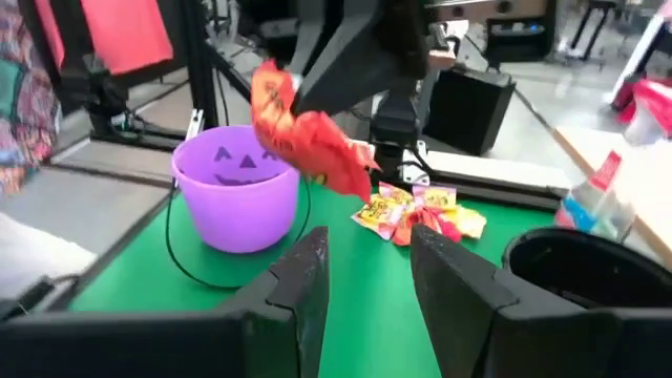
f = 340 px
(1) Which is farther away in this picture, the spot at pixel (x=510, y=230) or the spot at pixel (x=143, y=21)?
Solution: spot at pixel (x=143, y=21)
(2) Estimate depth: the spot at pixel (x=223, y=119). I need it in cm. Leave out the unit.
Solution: 67.6
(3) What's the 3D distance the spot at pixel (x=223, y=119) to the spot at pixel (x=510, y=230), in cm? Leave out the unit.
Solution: 57.0
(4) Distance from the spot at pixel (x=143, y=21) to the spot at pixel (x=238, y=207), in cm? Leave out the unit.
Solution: 354.2
